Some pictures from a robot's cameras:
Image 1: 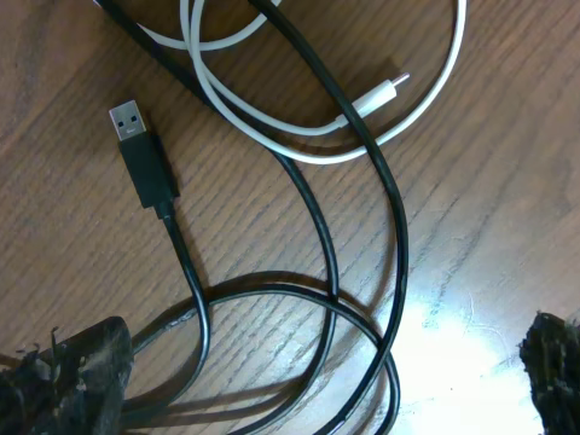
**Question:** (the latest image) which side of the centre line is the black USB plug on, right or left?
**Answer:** left

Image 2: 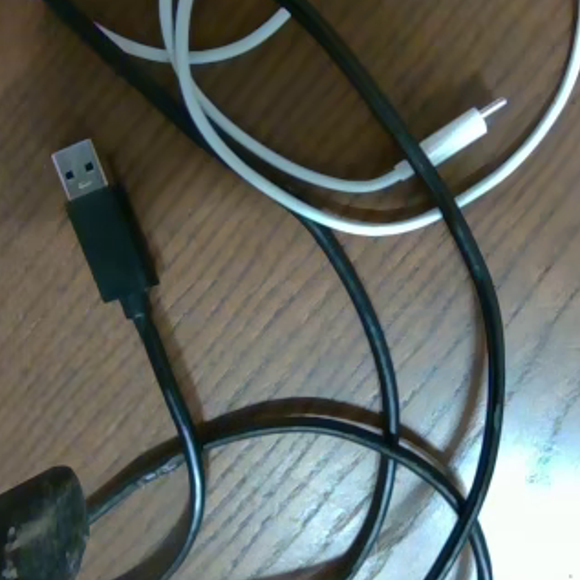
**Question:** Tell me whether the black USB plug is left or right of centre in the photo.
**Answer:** left

